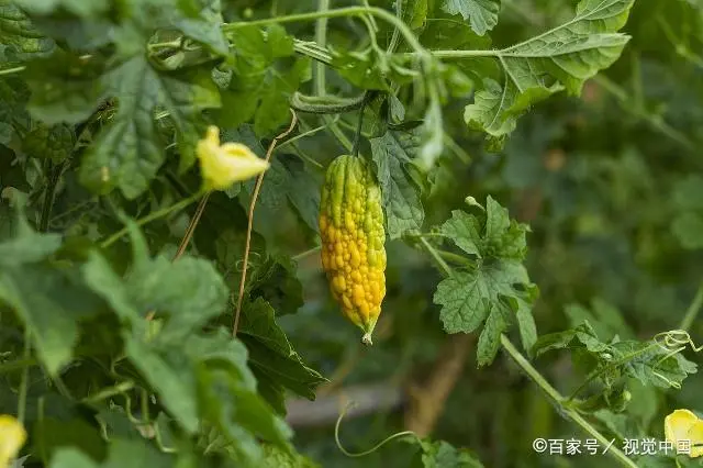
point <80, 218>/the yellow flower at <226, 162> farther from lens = point <80, 218>
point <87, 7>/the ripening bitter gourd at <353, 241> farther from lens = ripening bitter gourd at <353, 241>
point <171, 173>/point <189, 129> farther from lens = point <171, 173>
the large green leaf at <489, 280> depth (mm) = 900
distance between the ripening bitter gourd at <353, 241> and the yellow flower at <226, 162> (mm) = 113
